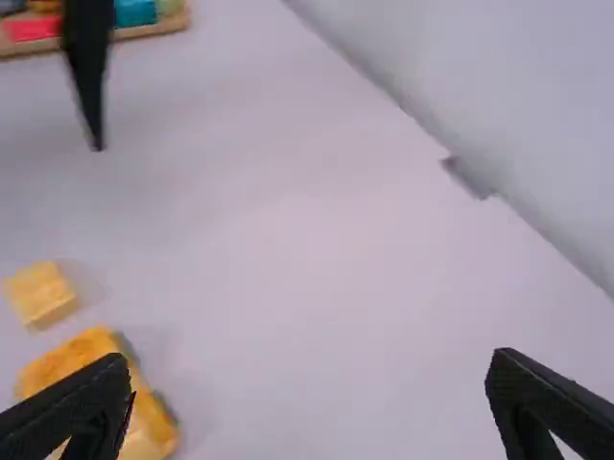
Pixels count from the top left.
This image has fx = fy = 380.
Relative to the spot at pixel x=80, y=33, the spot at pixel x=408, y=345 is further back by thirteen centimetres.
The spot at pixel x=448, y=303 and the loose block at x=41, y=293 sit about thirty-two centimetres from each other.
Depth comparison of the spot at pixel x=448, y=303 and the loose block at x=41, y=293: the farther is the spot at pixel x=448, y=303.
Along the camera's viewing axis, the car at x=153, y=423 is twenty-one centimetres out.
In camera coordinates, the spot at pixel x=404, y=31 has a depth of forty-seven centimetres.
